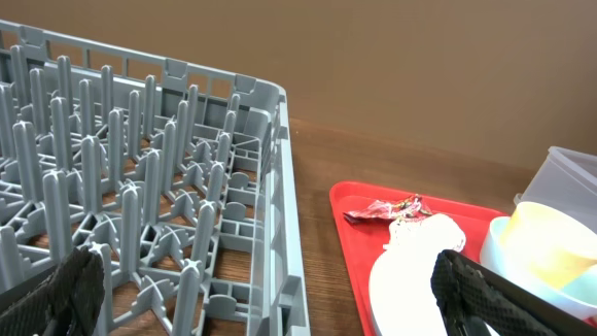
**Question:** If the gripper needs to reach the crinkled red wrapper at [408, 210], does it go right or left from the camera's viewpoint?
(A) left
(B) right
**Answer:** (B)

**Question:** Should a gripper that must stay clear of the yellow cup at [550, 242] avoid moving left from the crinkled red wrapper at [408, 210], as seen by the camera?
(A) no
(B) yes
**Answer:** (A)

**Question:** In the camera image, if the gripper moves a little to the left, is it moving away from or toward the yellow cup at [550, 242]?
(A) away from
(B) toward
**Answer:** (A)

